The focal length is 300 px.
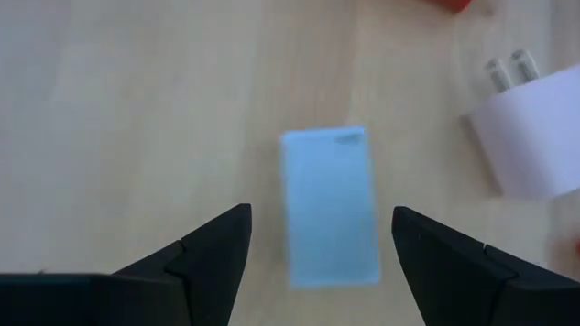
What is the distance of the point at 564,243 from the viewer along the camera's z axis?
0.128 meters

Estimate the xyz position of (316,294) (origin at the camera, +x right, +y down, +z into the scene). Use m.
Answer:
(0.011, 0.056, 0.126)

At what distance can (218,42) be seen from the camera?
0.473ft

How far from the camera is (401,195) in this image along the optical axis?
13.2cm

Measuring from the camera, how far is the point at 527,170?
0.110 m

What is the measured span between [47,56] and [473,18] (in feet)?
0.687

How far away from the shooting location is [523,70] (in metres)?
0.140

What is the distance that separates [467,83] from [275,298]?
0.435 ft

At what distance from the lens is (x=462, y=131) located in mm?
136

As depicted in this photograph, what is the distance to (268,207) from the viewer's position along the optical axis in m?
0.132

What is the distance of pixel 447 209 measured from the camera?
0.429 ft

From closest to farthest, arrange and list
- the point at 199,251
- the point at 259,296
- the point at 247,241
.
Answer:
the point at 199,251
the point at 247,241
the point at 259,296

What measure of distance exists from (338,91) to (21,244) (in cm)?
15.9

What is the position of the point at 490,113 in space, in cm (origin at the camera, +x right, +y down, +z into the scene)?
(8.0, -2.0, 11.7)

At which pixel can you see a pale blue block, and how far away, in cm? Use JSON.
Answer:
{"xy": [331, 204], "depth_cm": 11.7}

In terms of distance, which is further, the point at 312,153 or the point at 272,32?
the point at 272,32

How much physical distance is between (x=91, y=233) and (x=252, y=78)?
0.101 metres
